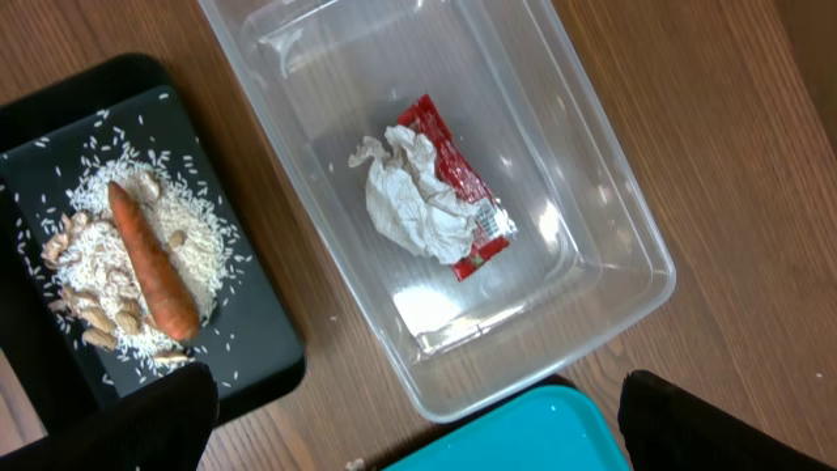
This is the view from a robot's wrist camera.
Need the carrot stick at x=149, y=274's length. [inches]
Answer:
4.8 in
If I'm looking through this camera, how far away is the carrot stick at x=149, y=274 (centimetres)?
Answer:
31.1 cm
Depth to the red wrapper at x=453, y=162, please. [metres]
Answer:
0.295 m
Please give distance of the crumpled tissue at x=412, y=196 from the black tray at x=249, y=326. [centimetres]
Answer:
17.7 cm
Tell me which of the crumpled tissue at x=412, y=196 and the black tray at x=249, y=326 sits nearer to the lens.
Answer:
The crumpled tissue
